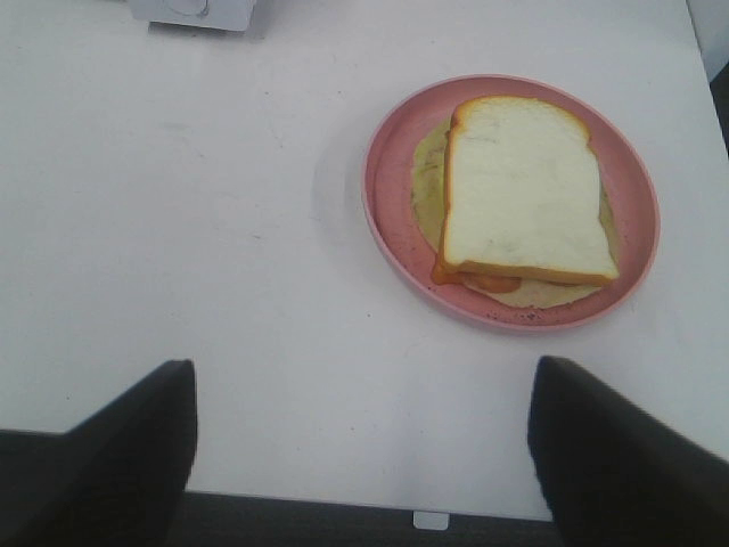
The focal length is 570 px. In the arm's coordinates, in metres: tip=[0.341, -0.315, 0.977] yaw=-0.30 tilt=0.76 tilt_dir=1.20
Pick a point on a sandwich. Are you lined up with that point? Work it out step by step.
Sandwich: at (524, 205)
Going straight down, the gripper lands at: (323, 456)
Error right in the image ≈ 0.125 m
Error up in the image ≈ 0.153 m
Image right, in the arm's axes = (cos(yaw), sin(yaw)) = (cos(-0.30), sin(-0.30)) = (0.955, -0.296)
Image up, in the arm's axes = (-sin(yaw), cos(yaw)) = (0.296, 0.955)
Move = error right × image right + error up × image up = 0.125 × (0.955, -0.296) + 0.153 × (0.296, 0.955) = (0.165, 0.109) m
New position = tip + move = (0.341, -0.315) + (0.165, 0.109) = (0.506, -0.206) m
Length of the move = √(0.165² + 0.109²) = 0.198 m
Lined up (within 0.02 m)? 0.198 ≥ 0.02, so no
